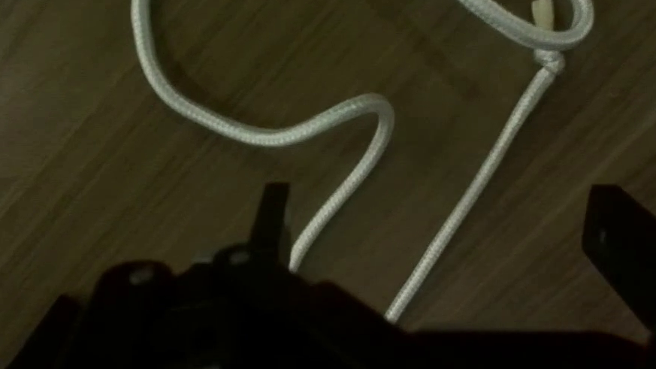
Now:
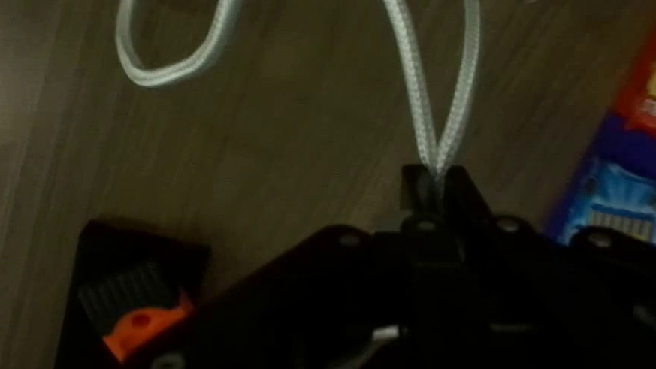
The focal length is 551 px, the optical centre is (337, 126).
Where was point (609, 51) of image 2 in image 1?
out of view
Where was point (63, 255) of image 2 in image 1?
[7, 326]
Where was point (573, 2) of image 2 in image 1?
out of view
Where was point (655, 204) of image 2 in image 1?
out of view
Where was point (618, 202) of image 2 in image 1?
out of view
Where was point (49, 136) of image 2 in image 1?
[60, 183]
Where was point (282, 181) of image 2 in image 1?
hidden
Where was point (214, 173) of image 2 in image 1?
hidden
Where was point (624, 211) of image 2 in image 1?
out of view
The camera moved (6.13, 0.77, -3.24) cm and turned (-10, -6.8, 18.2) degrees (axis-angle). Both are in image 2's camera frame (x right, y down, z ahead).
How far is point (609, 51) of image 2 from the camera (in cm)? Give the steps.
In image 1: out of view, so can't triangulate
Depth by eye ≈ 26.9 cm
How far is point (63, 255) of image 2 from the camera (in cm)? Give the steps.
In image 1: (7, 326)
Lens distortion: small
Corrected for the turn = (7, 326) rotated by (10, 6.8, -18.2) degrees = (160, 289)
Disparity in x = 160 − 63 = 97 px
Pixels from centre = 160 − 337 = -177 px
Depth = (focal length × move right − pixels from centre × move ahead) / disparity = (551 × 6.13 − (-177) × (-3.24)) / 97 = (3377.63 − 573.48) / 97 = 2804.15 / 97 = 28.9 cm
